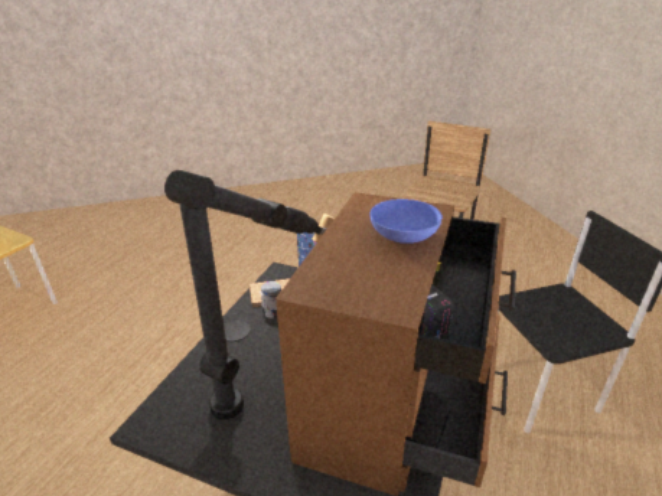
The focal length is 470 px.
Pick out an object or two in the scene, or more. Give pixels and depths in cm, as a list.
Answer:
- bowl (405, 219): 111.2 cm

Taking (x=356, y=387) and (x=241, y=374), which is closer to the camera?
(x=356, y=387)

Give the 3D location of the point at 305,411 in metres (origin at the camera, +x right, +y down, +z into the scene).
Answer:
(-0.056, 0.359, 1.010)

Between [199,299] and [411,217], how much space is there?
525 mm

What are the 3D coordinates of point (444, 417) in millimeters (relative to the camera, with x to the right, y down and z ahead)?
(254, 380, 1034)

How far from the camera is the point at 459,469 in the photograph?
0.952m

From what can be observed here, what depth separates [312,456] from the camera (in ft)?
3.560

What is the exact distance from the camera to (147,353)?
253.2 cm

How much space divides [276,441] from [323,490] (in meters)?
0.180

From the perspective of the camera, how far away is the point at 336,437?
3.340ft

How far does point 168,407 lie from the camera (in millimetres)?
1276

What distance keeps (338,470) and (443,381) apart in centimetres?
34.9

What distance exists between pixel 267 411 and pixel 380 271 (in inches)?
22.60

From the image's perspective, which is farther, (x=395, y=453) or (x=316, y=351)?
(x=395, y=453)

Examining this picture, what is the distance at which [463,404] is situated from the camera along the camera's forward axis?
3.745ft

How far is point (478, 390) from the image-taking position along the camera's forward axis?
1.180 metres

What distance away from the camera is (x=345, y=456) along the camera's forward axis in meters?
1.042

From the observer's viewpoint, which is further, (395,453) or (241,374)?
(241,374)
